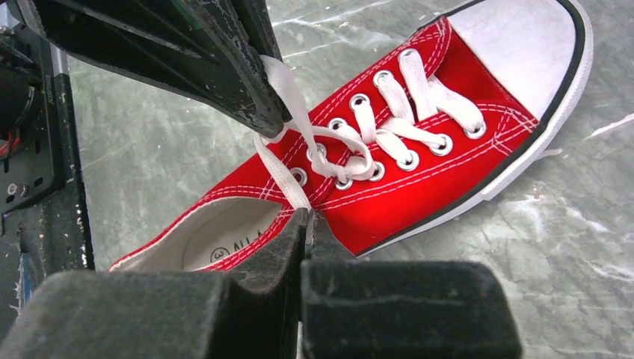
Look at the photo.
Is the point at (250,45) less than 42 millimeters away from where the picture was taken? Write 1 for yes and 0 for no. 0
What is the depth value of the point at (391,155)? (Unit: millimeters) 149 millimeters
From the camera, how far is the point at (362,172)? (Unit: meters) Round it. 0.15 meters
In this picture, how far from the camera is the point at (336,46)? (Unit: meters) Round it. 0.22 meters
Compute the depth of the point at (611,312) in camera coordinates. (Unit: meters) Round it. 0.15 meters
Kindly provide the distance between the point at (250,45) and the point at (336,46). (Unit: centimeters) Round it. 13 centimeters
